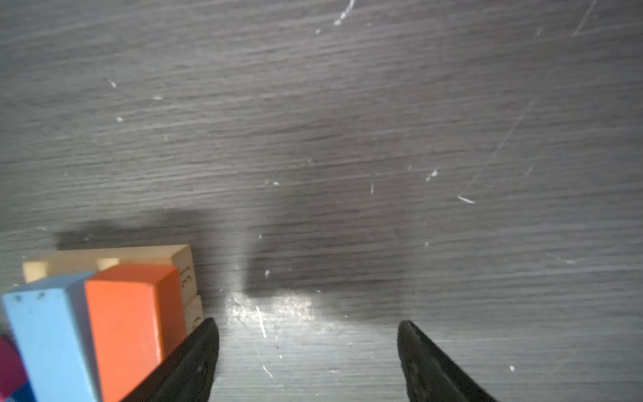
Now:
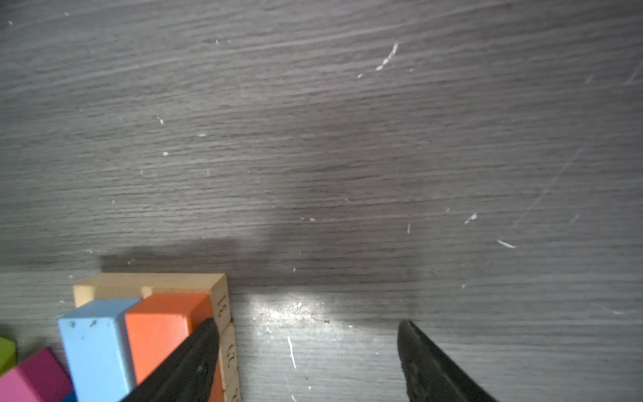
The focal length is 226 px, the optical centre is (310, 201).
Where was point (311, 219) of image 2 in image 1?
[275, 183]
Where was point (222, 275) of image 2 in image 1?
[186, 246]
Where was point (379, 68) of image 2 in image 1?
[337, 23]
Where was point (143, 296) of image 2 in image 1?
[100, 268]
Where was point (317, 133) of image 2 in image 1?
[278, 93]
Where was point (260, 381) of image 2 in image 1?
[230, 354]
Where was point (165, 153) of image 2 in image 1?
[119, 118]
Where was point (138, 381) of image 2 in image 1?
[93, 355]
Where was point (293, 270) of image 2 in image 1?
[259, 237]
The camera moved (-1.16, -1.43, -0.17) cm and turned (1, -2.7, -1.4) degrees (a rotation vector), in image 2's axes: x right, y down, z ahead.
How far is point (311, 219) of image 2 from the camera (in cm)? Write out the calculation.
Match in image 1: (275, 183)
Lens distortion: small
With the camera's turn undone = (275, 183) rotated by (-1, 2.7, 1.4) degrees = (286, 186)
Parallax in y = 186 - 219 = -33 px
Pixels from centre = 186 - 201 = -15 px
Depth = (focal length · move down - pixels from centre · move ahead) / parallax = (226 · (-1.43) - (-15) · (-0.17)) / (-33) = (-323.18 - 2.55) / (-33) = -325.73 / (-33) = 9.9 cm
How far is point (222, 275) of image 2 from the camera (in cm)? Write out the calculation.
Match in image 1: (186, 246)
Lens distortion: small
With the camera's turn undone = (186, 246) rotated by (-1, 2.7, 1.4) degrees = (198, 246)
Parallax in y = 246 - 275 = -29 px
Pixels from centre = 246 - 201 = 45 px
Depth = (focal length · move down - pixels from centre · move ahead) / parallax = (226 · (-1.43) - 45 · (-0.17)) / (-29) = (-323.18 - (-7.65)) / (-29) = -315.53 / (-29) = 10.9 cm
